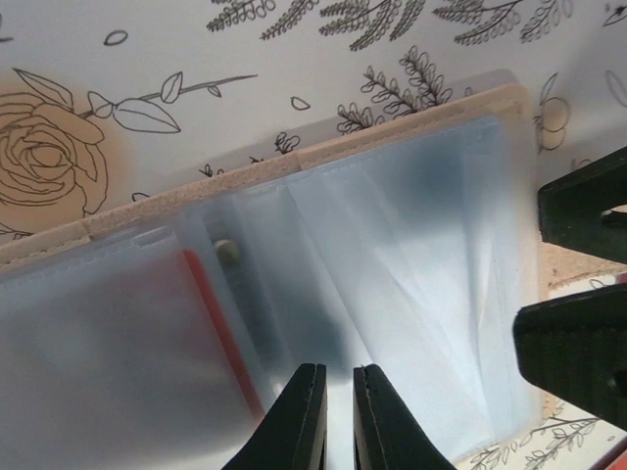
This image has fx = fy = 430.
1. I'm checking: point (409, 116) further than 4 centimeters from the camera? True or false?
True.
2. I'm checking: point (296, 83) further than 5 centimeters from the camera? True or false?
True.
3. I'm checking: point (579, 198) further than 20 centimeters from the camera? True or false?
False.
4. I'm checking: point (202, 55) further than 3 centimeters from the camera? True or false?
True.
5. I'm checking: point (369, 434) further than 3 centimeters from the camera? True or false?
True.
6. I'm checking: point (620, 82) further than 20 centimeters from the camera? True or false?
False.
